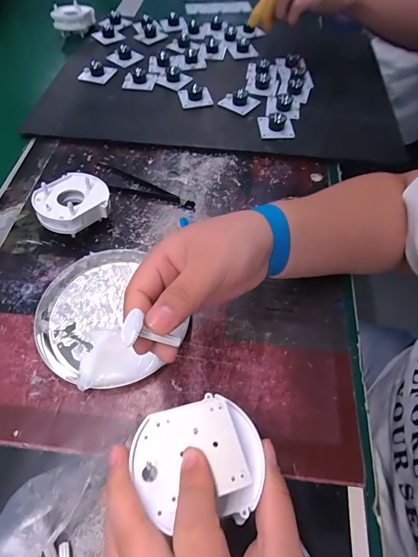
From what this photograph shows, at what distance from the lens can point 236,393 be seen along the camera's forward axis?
0.269 metres

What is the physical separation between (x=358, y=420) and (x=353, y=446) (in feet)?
0.064

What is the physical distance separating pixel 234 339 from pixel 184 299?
121mm

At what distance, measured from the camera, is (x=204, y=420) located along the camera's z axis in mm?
178

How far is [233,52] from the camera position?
551 millimetres

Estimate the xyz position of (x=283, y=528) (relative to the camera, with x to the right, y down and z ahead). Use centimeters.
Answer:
(3.6, 12.2, 16.5)

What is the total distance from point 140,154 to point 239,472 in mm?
371

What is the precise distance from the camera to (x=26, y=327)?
29.7 cm

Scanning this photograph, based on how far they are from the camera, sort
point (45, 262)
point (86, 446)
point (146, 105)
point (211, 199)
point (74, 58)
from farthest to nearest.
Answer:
point (74, 58) → point (146, 105) → point (211, 199) → point (45, 262) → point (86, 446)

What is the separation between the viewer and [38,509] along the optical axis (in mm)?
211

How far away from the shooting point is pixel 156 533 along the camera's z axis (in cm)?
15.3

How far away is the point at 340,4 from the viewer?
0.512 meters

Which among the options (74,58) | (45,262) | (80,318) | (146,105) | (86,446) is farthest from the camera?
(74,58)

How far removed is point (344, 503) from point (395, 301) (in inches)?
19.99

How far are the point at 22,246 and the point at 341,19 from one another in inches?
22.31

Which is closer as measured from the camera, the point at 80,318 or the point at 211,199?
the point at 80,318

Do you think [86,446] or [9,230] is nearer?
[86,446]

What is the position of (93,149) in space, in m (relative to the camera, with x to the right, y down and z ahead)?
(-0.144, -0.161, 0.422)

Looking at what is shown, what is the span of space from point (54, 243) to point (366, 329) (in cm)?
43.7

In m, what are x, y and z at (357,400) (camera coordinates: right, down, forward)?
(0.118, 0.097, 0.269)

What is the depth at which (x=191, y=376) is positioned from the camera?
27.7 cm

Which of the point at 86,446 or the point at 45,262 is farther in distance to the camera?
the point at 45,262

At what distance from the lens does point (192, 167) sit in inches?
16.14
